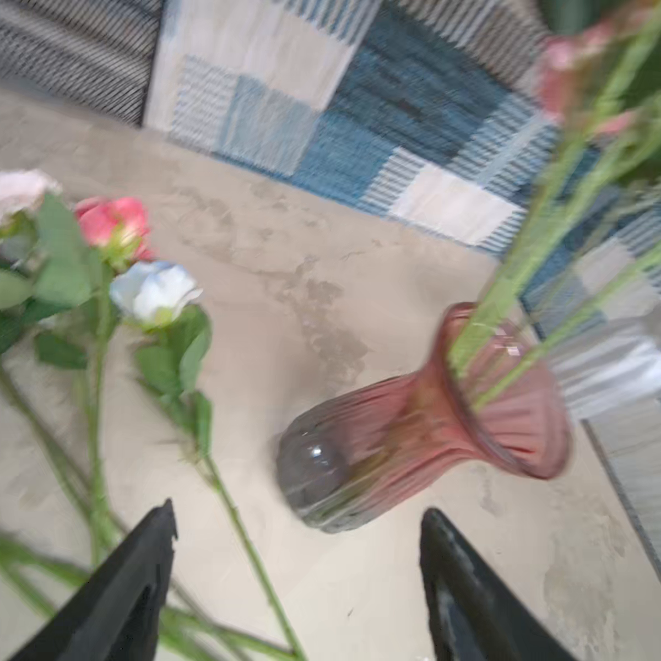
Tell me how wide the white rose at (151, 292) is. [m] 0.063
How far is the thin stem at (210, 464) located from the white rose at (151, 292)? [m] 0.148
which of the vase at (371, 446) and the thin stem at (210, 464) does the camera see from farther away thin stem
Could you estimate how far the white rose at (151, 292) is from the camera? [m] 0.321
